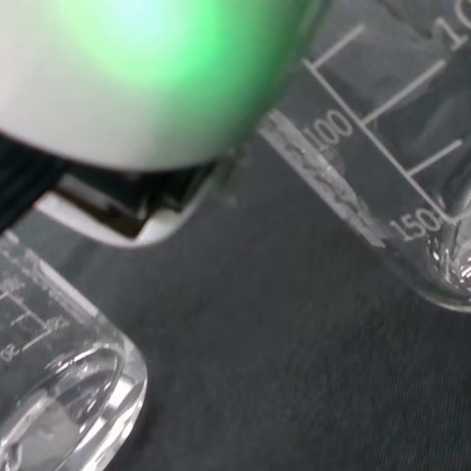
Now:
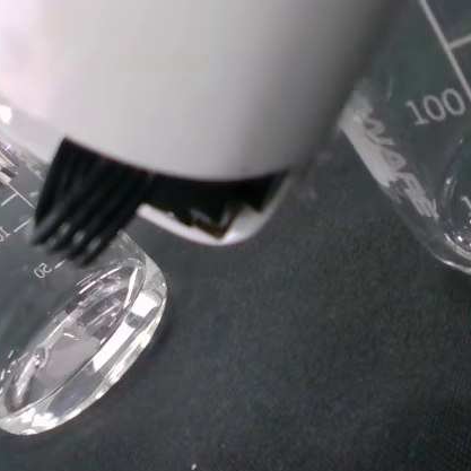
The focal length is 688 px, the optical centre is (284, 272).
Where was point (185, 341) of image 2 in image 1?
[172, 435]
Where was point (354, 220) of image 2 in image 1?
[350, 303]
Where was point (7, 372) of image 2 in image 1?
out of view
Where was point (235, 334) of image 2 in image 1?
[228, 430]
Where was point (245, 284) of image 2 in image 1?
[235, 370]
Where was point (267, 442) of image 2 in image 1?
out of view
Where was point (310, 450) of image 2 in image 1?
out of view
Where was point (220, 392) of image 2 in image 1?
out of view
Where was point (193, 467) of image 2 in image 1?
out of view
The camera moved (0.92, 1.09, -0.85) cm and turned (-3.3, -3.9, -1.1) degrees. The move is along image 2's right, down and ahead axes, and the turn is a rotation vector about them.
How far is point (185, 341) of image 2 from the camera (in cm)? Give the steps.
Match in image 1: (172, 435)
Lens distortion: small
With the camera's turn undone = (172, 435) rotated by (3.3, 3.9, 1.1) degrees = (218, 391)
Shift in y = 391 - 341 = 50 px
Pixels from centre = 391 - 272 = 119 px
Depth = (focal length × move down - pixels from centre × move ahead) / shift = (688 × 1.09 - 119 × (-0.85)) / 50 = (749.92 - (-101.15)) / 50 = 851.07 / 50 = 17.0 cm
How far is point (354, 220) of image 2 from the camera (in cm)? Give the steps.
Match in image 1: (350, 303)
Lens distortion: small
With the camera's turn undone = (350, 303) rotated by (3.3, 3.9, 1.1) degrees = (397, 265)
Shift in y = 265 - 220 = 45 px
Pixels from centre = 265 - 272 = -7 px
Depth = (focal length × move down - pixels from centre × move ahead) / shift = (688 × 1.09 - (-7) × (-0.85)) / 45 = (749.92 - 5.95) / 45 = 743.97 / 45 = 16.5 cm
